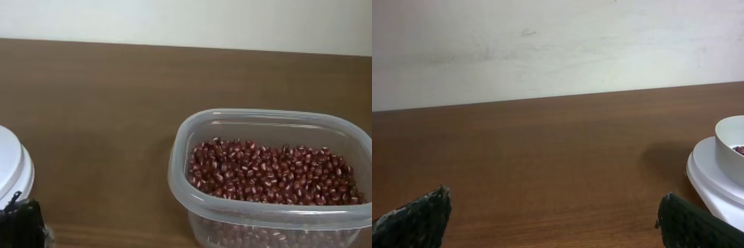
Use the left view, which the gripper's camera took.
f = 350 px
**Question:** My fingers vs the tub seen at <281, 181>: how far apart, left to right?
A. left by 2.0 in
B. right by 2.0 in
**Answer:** B.

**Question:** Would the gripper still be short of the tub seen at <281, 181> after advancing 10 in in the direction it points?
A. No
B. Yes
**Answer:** A.

